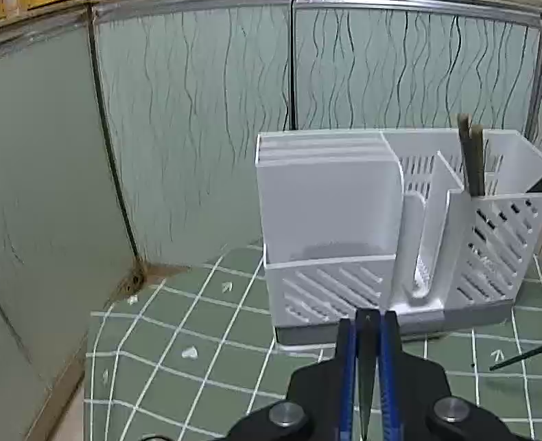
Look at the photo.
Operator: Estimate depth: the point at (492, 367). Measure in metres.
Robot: 0.378
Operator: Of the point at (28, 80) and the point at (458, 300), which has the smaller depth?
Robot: point at (458, 300)
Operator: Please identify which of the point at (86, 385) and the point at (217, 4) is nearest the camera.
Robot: point at (86, 385)
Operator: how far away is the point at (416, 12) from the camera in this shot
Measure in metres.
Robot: 0.705
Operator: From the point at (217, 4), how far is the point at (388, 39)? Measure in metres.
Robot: 0.356
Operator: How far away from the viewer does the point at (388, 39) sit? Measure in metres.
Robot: 0.747
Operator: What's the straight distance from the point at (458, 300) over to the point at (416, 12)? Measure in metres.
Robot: 0.580
